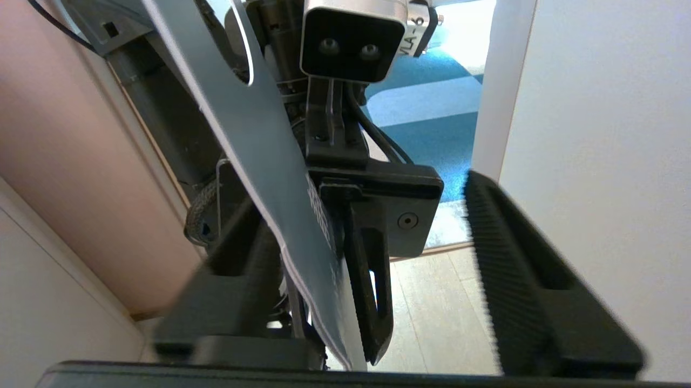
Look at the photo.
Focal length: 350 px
The distance from the camera to the spot at pixel x=621, y=151 is 429 mm.
Measured from the camera, the spot at pixel x=431, y=132 is 1888 mm away.
The distance from the camera to the spot at pixel x=455, y=31 is 2784 mm.
Along the depth axis, the spot at pixel x=148, y=323 lies beyond the spot at pixel x=652, y=55 by 766 mm.
The distance between the lens and the spot at pixel x=139, y=282 is 1008 mm.
The estimated depth of the spot at pixel x=593, y=159 from the camera is 496 mm.
The vector from the spot at pixel x=431, y=132 to the spot at pixel x=139, y=282 has a length of 1498 mm.
